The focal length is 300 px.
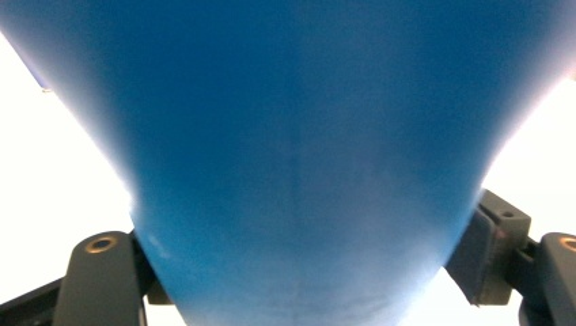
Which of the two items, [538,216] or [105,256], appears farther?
[538,216]

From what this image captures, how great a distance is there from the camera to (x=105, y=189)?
0.635 ft

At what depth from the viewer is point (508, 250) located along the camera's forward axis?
7.3 cm

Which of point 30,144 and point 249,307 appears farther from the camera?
point 30,144

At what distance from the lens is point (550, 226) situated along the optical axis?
0.17 meters

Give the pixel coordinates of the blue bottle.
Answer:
(299, 156)

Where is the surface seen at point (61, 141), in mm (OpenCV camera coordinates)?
(-175, -16, 227)

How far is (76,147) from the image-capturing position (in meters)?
0.22

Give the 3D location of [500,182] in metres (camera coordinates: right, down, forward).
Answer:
(0.141, 0.013, 0.193)

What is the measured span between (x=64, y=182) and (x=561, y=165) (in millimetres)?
341

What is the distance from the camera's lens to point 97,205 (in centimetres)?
18.4

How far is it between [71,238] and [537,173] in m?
0.30

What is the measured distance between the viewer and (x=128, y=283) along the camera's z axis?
0.06 metres

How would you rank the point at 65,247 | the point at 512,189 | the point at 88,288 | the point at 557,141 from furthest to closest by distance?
the point at 557,141 → the point at 512,189 → the point at 65,247 → the point at 88,288

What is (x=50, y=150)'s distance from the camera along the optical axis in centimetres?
22.1

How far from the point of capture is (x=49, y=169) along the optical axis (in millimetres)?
207
